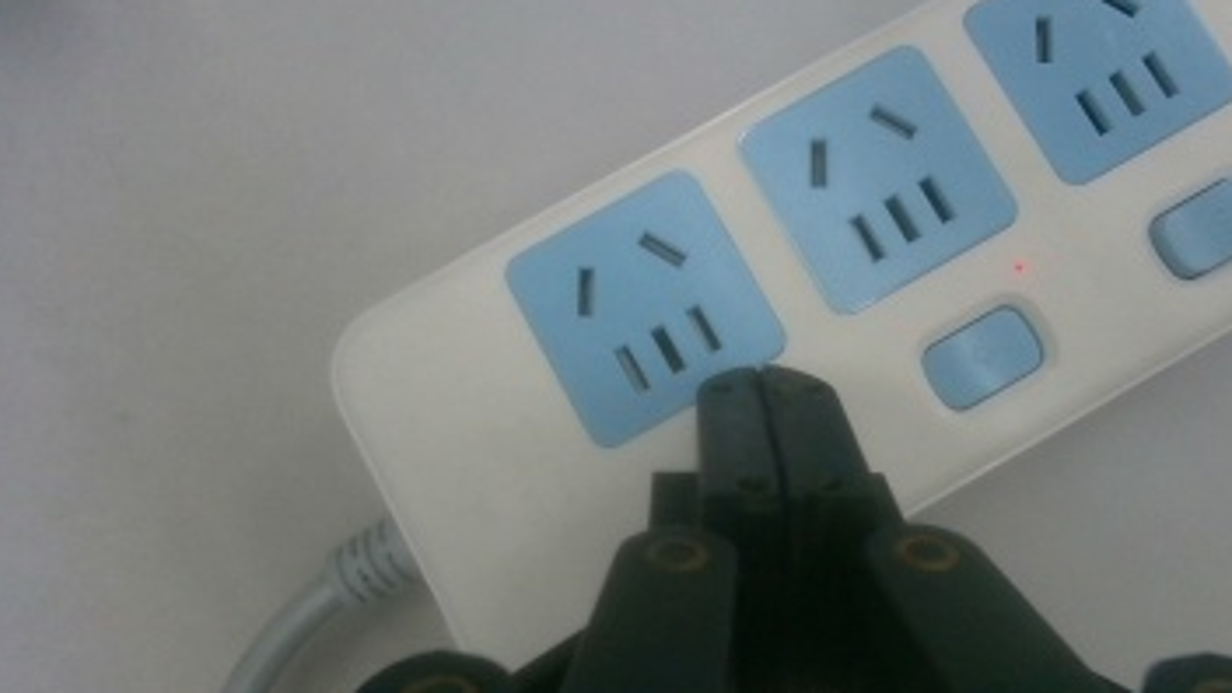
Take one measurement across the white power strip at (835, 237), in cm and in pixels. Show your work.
True size ≈ 6.9 cm
Opposite edges: (758, 95), (968, 479)
Size in pixels = √((968 − 758)² + (479 − 95)²) = 438 px
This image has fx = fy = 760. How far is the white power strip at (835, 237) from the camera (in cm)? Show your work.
Depth = focal length × true size / size in pixels = 760 × 6.9 / 438 = 12.0 cm
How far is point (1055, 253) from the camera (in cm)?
11.9
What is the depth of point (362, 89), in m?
0.154
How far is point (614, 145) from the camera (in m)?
0.153
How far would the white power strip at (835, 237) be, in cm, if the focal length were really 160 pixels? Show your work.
Depth = focal length × true size / size in pixels = 160 × 6.9 / 438 = 2.5 cm
